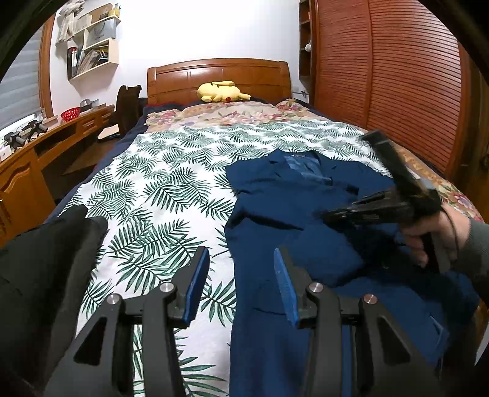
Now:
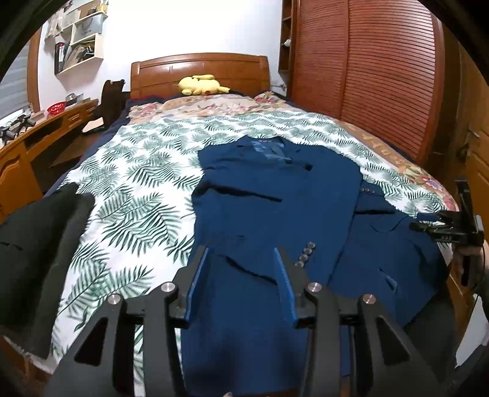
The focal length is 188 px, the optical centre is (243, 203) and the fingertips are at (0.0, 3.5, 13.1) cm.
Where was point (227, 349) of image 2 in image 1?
out of view
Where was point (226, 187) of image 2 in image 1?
[264, 217]
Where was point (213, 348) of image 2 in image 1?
out of view
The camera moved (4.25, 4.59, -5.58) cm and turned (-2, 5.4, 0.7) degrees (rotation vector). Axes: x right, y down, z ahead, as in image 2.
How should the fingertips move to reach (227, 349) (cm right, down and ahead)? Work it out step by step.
Match in image 1: out of view, so can't triangulate
Depth ~ 13.9 cm
Right of the camera ~ -1.5 cm
Down from the camera ~ 14.0 cm
From the fingertips = (right, down, depth) - fingertips = (-1.5, 14.0, 13.9) - (0.0, 3.5, 13.1) = (-1.5, 10.5, 0.8) cm
Would the fingertips close on that exact spot? no
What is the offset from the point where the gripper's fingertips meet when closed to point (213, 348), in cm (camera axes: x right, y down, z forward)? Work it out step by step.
Match in image 1: out of view, so can't triangulate
Depth ~ 13.7 cm
Right of the camera ~ -2.9 cm
Down from the camera ~ 13.8 cm
From the fingertips = (right, down, depth) - fingertips = (-2.9, 13.8, 13.7) - (0.0, 3.5, 13.1) = (-2.9, 10.3, 0.6) cm
Would the fingertips close on that exact spot? no
